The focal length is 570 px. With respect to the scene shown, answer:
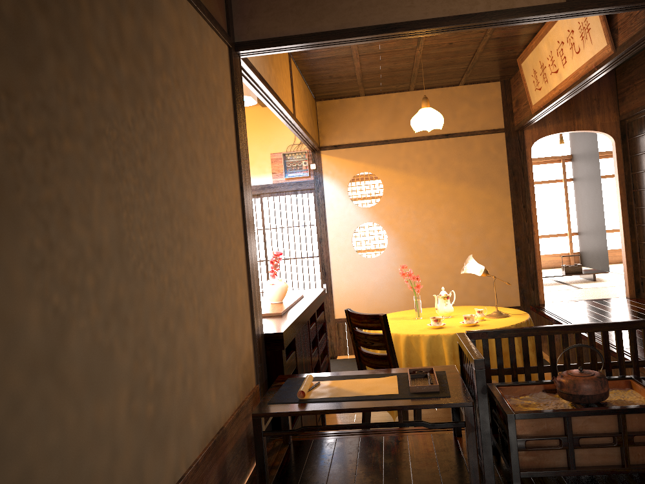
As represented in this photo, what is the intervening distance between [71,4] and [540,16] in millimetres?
2247

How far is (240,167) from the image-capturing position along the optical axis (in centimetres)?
285

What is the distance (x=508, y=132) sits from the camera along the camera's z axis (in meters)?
6.53

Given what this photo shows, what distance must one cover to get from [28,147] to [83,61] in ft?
1.15

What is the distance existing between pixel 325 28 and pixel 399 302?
4348 millimetres

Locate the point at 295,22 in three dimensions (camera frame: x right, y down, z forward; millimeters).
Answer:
(-137, -1116, 2885)

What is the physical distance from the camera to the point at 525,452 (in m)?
2.19

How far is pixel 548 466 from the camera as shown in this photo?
2187 millimetres

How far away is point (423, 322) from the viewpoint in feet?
15.0

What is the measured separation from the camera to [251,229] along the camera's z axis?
2.95 metres

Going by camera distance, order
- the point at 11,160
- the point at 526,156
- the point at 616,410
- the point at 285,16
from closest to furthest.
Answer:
1. the point at 11,160
2. the point at 616,410
3. the point at 285,16
4. the point at 526,156

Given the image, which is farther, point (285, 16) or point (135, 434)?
point (285, 16)

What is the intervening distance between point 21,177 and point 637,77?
6.33 metres

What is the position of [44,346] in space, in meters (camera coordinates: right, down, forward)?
(-0.56, 0.21, 1.16)

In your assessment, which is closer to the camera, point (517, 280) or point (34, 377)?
point (34, 377)

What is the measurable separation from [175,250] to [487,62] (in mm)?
4757

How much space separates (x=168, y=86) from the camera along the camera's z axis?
1.96 m

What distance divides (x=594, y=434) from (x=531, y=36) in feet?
12.8

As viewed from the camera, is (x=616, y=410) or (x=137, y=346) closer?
(x=137, y=346)

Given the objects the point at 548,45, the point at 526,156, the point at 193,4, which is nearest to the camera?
the point at 193,4

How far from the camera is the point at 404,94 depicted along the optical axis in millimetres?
6658

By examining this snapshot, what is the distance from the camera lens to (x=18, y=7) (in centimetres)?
115

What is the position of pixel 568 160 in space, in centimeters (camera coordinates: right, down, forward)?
(454, -150, 1053)
